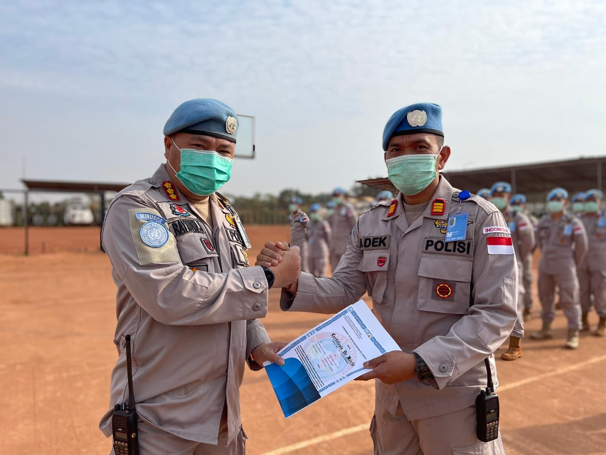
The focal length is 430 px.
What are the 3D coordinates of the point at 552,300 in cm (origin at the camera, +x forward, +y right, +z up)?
(747, 437, -127)

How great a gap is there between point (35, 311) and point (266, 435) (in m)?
7.67

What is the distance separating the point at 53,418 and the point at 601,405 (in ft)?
18.7

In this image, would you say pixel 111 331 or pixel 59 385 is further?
pixel 111 331

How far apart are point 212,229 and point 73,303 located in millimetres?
9466

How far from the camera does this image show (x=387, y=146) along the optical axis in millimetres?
2441

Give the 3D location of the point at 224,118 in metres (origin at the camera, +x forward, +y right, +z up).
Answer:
(2.16, -0.40, 0.55)

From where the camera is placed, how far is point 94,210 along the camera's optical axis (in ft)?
124

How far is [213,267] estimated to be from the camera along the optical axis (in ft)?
6.70

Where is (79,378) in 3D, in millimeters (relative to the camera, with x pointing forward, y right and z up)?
(5359, -2801, -1893)

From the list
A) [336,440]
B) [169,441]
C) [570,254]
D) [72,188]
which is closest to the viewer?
[169,441]

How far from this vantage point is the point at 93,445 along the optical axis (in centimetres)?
381

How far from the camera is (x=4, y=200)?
35594 millimetres

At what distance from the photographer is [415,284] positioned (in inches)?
85.8

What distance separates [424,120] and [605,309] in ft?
24.2

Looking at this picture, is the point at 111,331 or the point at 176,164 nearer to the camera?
the point at 176,164

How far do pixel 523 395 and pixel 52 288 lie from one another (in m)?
12.1

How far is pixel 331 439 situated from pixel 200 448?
212 cm

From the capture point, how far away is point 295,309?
93.5 inches

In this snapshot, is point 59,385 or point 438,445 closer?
point 438,445

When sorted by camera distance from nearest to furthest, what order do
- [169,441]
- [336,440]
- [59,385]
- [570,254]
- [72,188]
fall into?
[169,441] < [336,440] < [59,385] < [570,254] < [72,188]

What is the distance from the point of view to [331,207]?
15.4 meters

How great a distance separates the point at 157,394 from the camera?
1.92 meters
